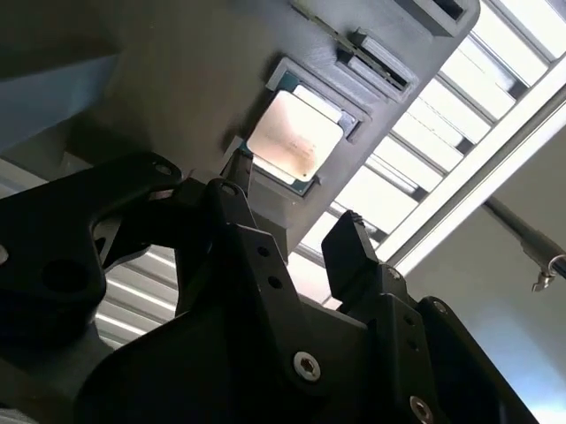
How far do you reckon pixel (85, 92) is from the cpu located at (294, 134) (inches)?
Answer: Roughly 4.0 in in a straight line.
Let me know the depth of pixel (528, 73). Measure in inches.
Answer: It's 7.7 in away.
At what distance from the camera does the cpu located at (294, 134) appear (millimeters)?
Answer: 186 mm, roughly.
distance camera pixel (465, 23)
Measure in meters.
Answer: It's roughly 0.155 m from the lens.
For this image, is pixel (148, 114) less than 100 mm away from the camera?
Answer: no
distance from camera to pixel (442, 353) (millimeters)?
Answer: I'd estimate 98 mm.
